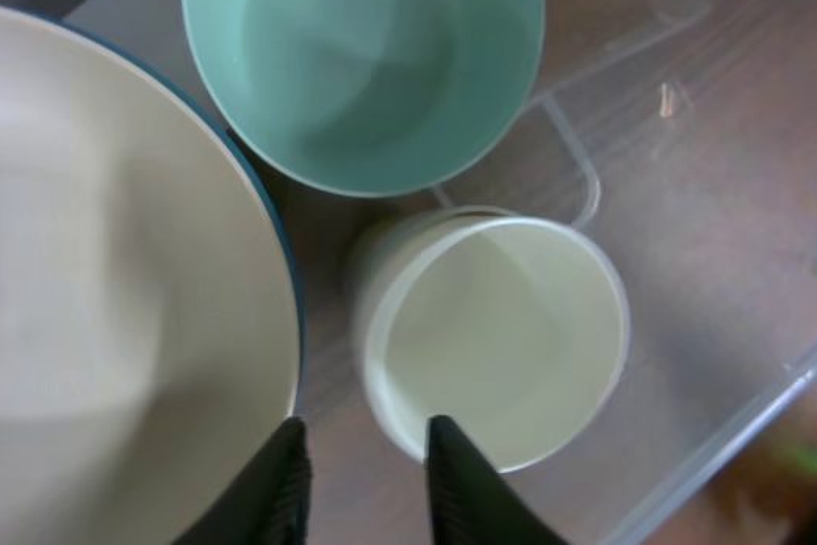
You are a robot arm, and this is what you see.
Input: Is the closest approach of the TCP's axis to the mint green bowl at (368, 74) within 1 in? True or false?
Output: false
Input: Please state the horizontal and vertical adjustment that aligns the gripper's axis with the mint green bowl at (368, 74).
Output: left: 0.1 cm and up: 5.1 cm
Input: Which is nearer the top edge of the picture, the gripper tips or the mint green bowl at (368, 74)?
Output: the mint green bowl at (368, 74)
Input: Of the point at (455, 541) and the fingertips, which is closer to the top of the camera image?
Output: the fingertips
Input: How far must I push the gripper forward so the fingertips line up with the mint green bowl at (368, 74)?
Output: 15.0 cm
